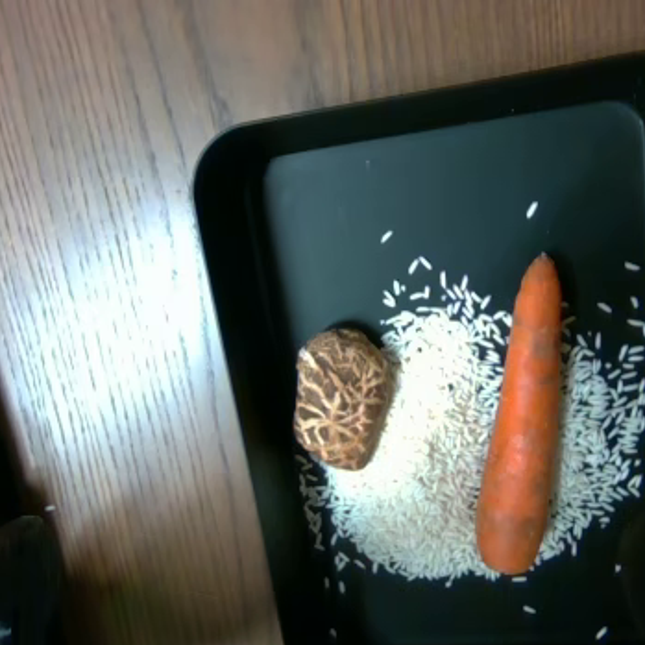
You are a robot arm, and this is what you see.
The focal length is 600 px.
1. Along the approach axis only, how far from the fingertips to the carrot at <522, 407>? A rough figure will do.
Something like 139 mm.
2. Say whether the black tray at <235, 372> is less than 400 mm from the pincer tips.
yes
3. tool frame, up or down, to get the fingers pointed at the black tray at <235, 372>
It's down.
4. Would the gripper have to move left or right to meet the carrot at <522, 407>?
Going by the photo, right.
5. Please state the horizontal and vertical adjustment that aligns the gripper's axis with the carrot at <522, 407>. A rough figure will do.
You'd move 75 mm right and 64 mm down.
